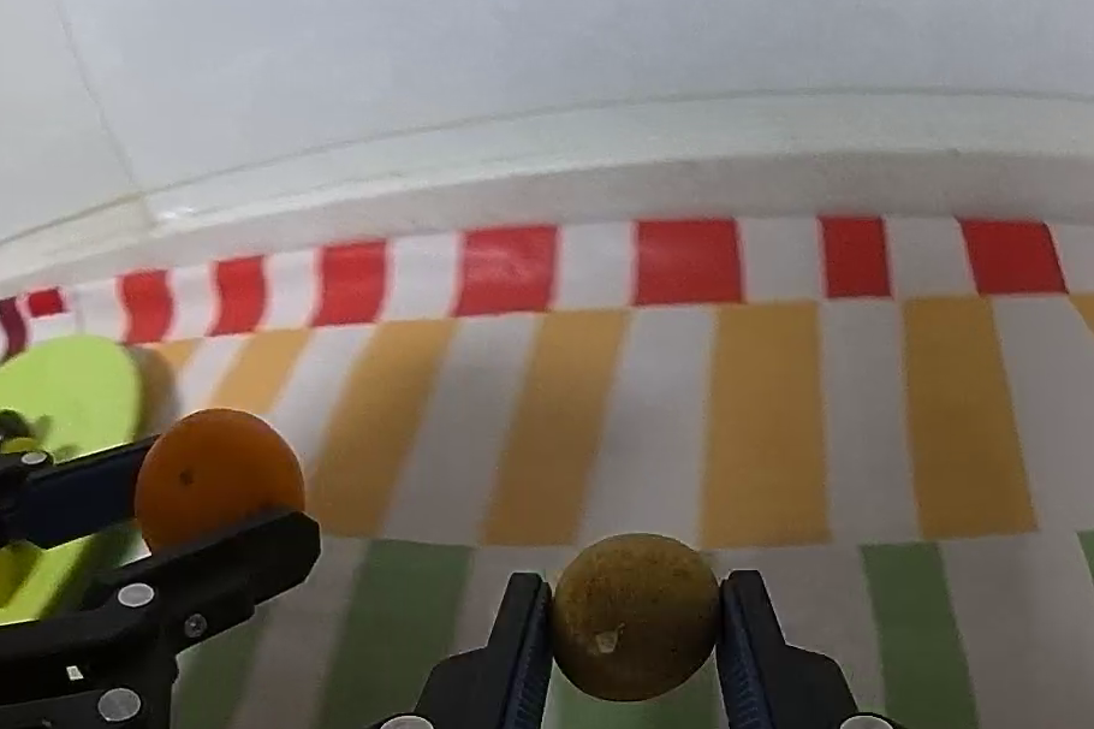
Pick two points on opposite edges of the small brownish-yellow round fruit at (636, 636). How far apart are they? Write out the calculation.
Real size ≈ 2.7 cm
Edge pixels: (636, 533), (636, 703)
Size in the image = 703 - 533 = 170 px
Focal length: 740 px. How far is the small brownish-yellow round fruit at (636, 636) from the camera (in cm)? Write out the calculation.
Distance from the camera = focal length * real size / size in the image = 740 * 2.7 / 170 = 11.8 cm
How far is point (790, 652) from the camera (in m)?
0.095
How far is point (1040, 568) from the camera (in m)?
0.182
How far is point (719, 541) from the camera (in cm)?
20.5
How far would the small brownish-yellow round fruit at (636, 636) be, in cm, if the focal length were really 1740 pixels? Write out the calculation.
Distance from the camera = focal length * real size / size in the image = 1740 * 2.7 / 170 = 27.6 cm
